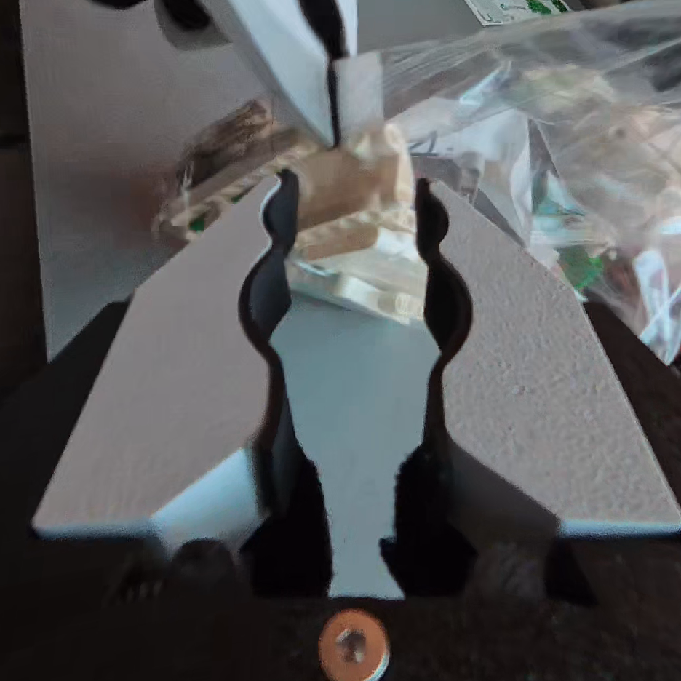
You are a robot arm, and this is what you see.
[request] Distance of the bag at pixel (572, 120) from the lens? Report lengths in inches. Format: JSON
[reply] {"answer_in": 7.3}
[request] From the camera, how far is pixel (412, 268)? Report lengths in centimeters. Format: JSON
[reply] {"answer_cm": 20.5}
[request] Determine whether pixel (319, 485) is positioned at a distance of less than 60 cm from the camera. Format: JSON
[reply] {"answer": true}
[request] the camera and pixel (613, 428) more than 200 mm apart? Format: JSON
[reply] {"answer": false}
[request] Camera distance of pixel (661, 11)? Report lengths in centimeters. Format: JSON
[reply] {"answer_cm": 15.3}
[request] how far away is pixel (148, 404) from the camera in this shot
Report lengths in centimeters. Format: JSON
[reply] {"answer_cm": 8.0}
